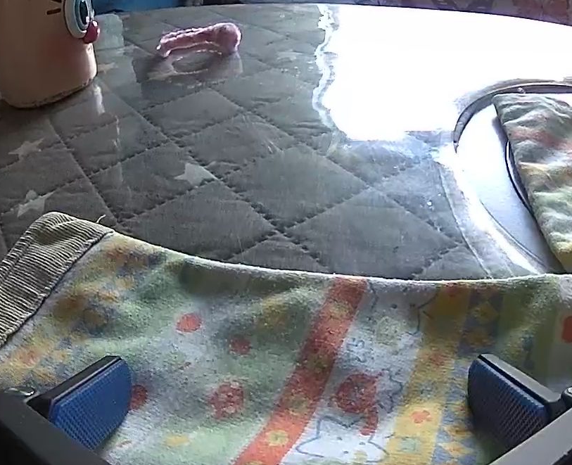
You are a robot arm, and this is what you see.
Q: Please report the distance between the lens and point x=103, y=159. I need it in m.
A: 0.286
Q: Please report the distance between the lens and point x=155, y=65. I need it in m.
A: 0.410
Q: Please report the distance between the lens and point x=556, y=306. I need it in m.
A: 0.164
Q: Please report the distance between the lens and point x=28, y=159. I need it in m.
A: 0.295
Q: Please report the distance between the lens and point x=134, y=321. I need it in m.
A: 0.180
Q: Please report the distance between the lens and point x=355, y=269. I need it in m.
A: 0.205
